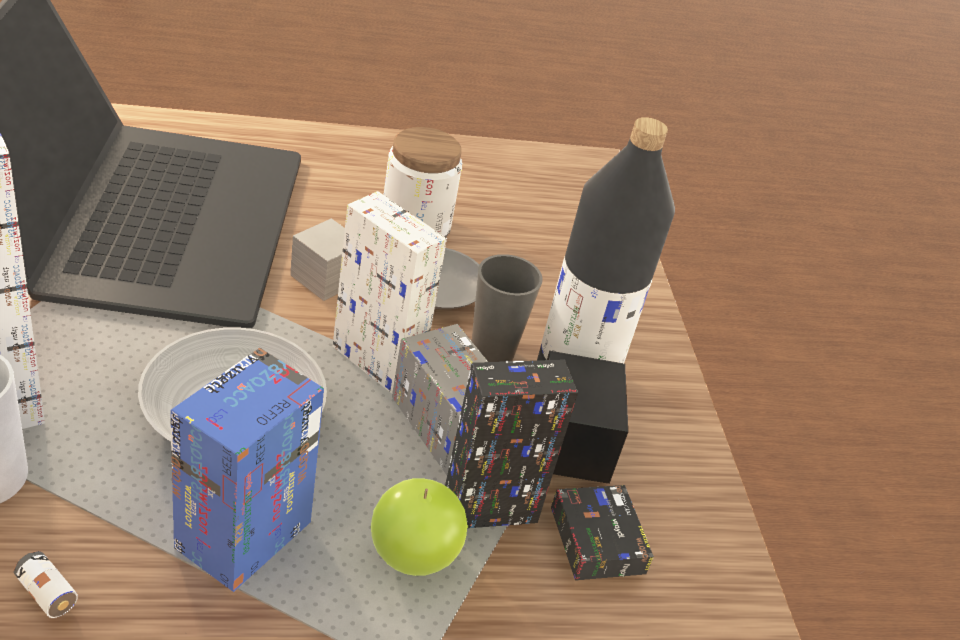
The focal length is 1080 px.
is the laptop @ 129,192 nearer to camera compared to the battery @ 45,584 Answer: no
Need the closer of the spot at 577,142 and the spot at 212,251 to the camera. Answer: spot at 212,251
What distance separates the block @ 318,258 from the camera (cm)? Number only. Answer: 115.7
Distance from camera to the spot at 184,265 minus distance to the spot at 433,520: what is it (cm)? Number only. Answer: 28.5
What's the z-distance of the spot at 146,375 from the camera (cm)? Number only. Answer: 100.7
